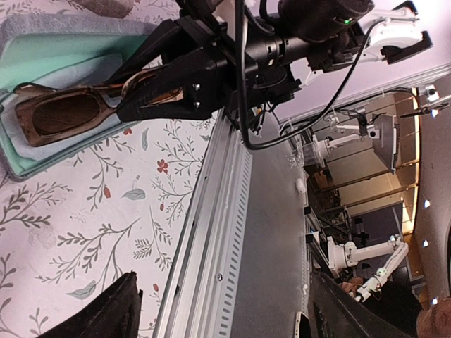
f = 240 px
### What would it take, sideways and vertically, for the arm to point at the case seen at (43, 46)? Reply in plain English.
Centering the claw on the case seen at (43, 46) means moving it 0.115 meters to the left and 0.108 meters up.

### Measured only along the gripper's pointing direction, how far away from the fingertips is the case seen at (43, 46)? Reply in plain English.
Counting only the direction the gripper points, the case seen at (43, 46) is ahead of the jaw tips by 0.068 meters.

